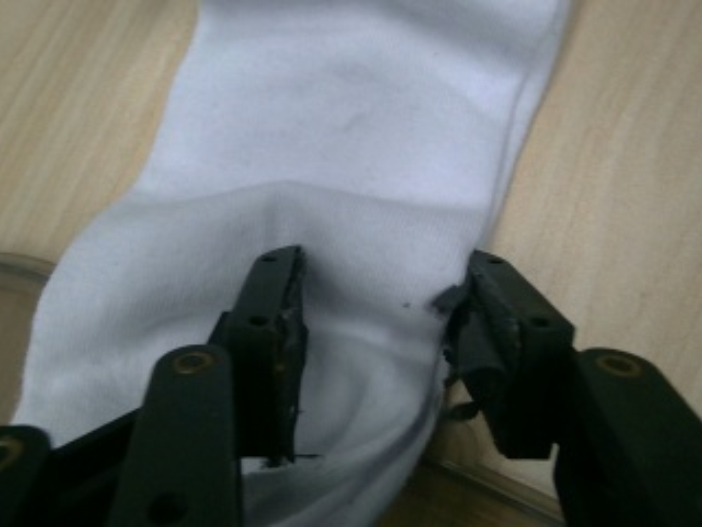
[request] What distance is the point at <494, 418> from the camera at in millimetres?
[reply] 73 millimetres
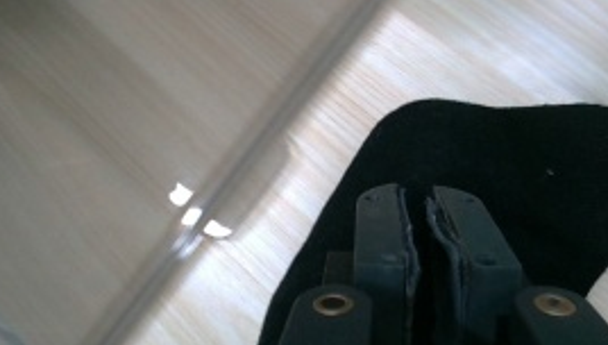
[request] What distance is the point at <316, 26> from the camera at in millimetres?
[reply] 185 millimetres
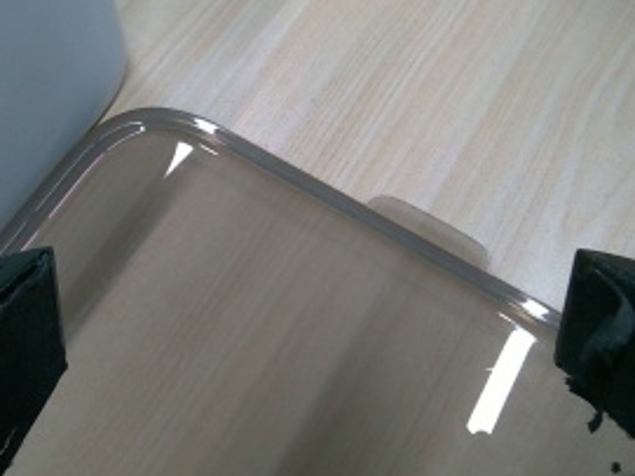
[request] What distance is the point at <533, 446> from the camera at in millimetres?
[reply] 153 millimetres
